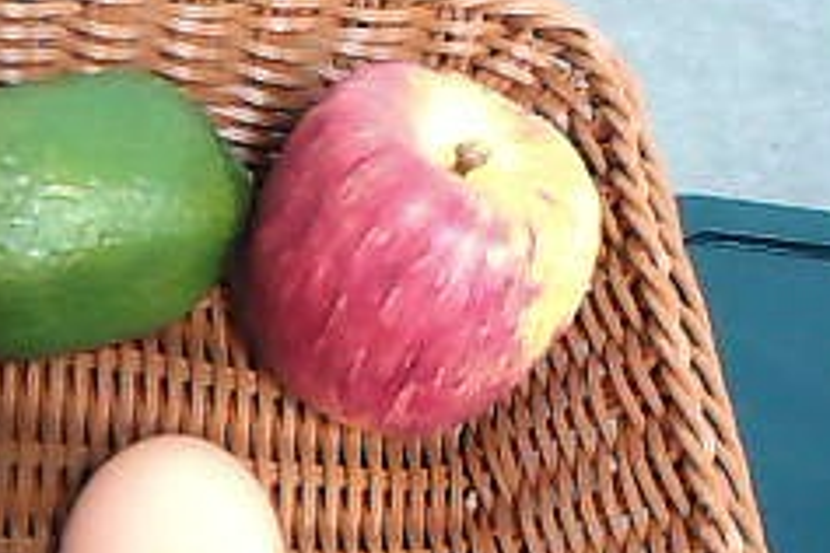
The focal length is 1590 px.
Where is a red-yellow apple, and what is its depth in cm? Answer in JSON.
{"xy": [429, 225], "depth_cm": 30.8}
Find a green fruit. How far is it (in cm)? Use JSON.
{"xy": [54, 215], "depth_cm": 30.2}
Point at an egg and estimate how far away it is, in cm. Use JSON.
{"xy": [173, 547], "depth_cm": 29.4}
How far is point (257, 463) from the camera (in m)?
0.352
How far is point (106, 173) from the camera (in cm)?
30.6
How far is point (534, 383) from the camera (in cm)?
36.2
